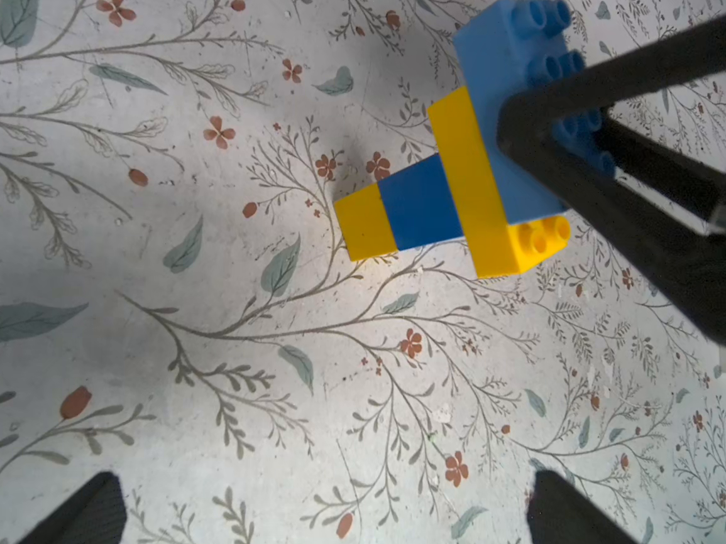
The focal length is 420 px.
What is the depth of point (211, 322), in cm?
18.4
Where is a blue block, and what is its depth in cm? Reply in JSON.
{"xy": [418, 201], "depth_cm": 17.7}
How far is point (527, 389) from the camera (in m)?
0.285
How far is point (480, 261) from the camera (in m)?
0.158
